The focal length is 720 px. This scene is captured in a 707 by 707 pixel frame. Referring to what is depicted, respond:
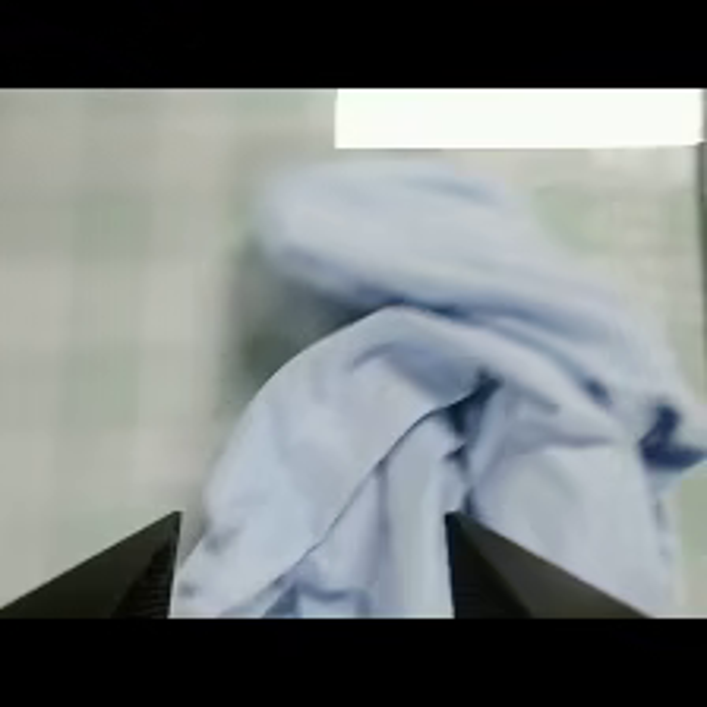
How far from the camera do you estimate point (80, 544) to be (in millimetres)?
346

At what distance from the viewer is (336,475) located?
12.69 inches

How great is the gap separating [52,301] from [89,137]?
96 millimetres

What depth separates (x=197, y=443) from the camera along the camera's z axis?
1.188 feet

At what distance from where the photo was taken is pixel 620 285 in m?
0.393

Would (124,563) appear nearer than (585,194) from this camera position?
Yes

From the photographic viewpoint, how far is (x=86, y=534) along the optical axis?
0.347 metres

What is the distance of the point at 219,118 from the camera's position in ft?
1.323

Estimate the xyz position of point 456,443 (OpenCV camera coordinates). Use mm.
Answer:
(70, 24, 340)

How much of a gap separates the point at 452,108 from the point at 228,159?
13.3 centimetres

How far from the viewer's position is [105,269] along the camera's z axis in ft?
1.246

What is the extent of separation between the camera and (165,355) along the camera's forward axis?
0.372 meters

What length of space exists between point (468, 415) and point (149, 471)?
157 mm

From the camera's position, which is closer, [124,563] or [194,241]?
[124,563]

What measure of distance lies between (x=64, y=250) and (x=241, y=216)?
9.5 cm

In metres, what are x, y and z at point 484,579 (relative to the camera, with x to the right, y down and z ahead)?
(0.041, 0.043, 0.167)

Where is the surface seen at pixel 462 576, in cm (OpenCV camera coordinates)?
(3.9, 4.6, 18.2)

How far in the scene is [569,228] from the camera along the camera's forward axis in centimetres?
39.8

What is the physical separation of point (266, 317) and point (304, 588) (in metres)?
0.141

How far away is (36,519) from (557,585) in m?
0.271
